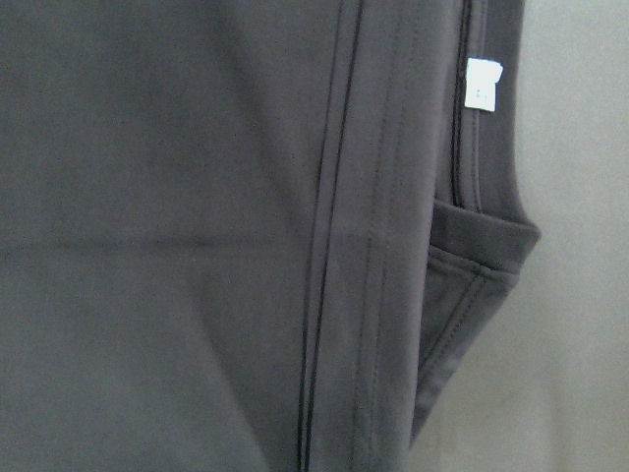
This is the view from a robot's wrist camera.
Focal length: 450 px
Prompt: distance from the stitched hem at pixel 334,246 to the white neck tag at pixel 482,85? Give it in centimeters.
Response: 8

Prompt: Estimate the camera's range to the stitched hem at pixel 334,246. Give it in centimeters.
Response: 17

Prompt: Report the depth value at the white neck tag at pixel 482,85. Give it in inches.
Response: 7

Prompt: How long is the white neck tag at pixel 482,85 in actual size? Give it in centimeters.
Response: 2

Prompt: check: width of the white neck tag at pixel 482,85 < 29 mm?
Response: Yes

